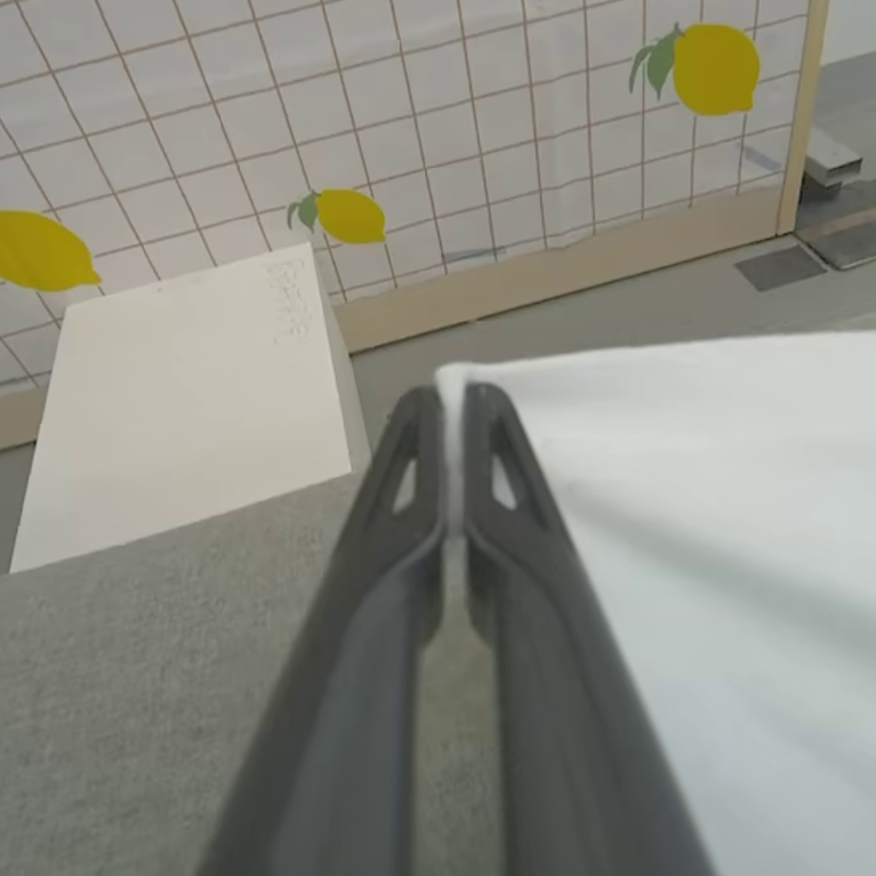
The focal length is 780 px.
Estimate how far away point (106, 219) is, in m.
0.618
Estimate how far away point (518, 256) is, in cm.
73.8
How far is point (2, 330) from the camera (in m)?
0.663
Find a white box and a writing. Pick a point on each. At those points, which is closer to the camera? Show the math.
White box: pixel (184, 418), depth: about 54.8 cm
Writing: pixel (291, 294), depth: about 62.8 cm
Compare the depths: 54.8 < 62.8
Closer: white box
